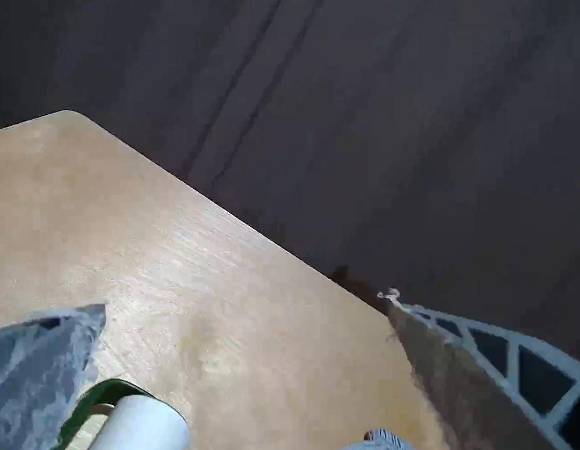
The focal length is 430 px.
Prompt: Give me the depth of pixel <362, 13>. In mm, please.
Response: Roughly 908 millimetres.

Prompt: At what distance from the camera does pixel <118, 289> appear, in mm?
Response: Roughly 304 millimetres.

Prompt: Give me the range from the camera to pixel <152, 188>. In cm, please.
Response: Roughly 42.3 centimetres.

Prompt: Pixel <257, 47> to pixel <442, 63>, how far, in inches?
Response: Roughly 16.6 inches.

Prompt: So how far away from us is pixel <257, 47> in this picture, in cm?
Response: Roughly 97.1 centimetres.

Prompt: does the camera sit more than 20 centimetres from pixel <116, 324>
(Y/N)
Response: Y.

